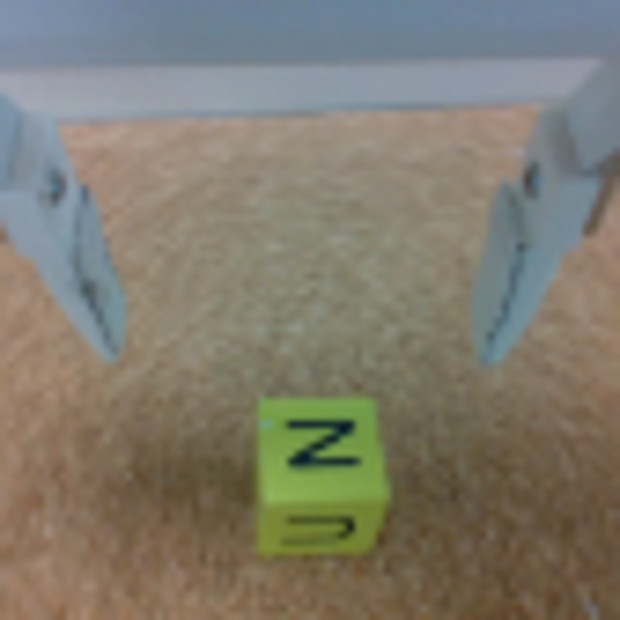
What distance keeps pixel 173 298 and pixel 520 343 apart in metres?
0.135

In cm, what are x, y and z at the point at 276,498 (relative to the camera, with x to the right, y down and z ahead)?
(-1.1, 5.0, 20.9)

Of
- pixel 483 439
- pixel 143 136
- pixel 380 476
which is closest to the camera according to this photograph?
pixel 380 476

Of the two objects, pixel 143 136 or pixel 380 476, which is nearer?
pixel 380 476

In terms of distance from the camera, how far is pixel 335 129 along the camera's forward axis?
0.377 m

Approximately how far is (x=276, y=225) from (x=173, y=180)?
0.052m

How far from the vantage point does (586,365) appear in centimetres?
29.8

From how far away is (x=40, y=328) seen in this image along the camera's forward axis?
283 millimetres

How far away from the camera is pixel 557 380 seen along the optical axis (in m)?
0.292

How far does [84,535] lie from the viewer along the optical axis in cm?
23.4

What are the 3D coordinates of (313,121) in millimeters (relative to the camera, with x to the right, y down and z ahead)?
(-2, -93, 379)

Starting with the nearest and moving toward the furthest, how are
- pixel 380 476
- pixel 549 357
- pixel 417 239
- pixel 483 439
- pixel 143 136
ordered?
pixel 380 476 < pixel 483 439 < pixel 549 357 < pixel 417 239 < pixel 143 136

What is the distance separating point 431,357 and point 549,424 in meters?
0.048

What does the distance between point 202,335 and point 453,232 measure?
122 millimetres

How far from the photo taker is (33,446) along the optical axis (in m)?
0.252

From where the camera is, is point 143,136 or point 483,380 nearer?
point 483,380

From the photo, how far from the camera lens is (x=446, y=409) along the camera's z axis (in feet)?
0.910

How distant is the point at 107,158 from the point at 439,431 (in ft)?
0.628

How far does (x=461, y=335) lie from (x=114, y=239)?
0.474ft

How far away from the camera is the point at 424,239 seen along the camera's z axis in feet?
1.097

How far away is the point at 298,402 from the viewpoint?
230mm

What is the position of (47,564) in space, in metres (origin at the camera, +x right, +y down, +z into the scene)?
(-0.078, 0.074, 0.228)

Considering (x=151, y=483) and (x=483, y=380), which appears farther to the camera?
(x=483, y=380)
